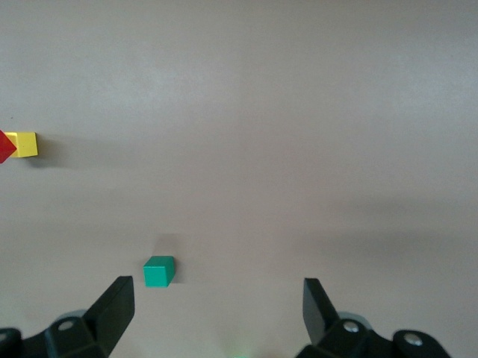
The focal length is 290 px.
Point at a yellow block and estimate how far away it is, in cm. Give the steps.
Position in the image: (26, 145)
Opposite edges: (22, 132), (22, 157)
Apparent span = 157 - 132 = 25 px
Physical span ≈ 5.2 cm
Depth = focal length * physical span / apparent span = 290 * 5.2 / 25 = 60.3 cm
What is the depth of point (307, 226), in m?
0.607
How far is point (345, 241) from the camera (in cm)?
60.6
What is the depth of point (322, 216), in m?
0.600
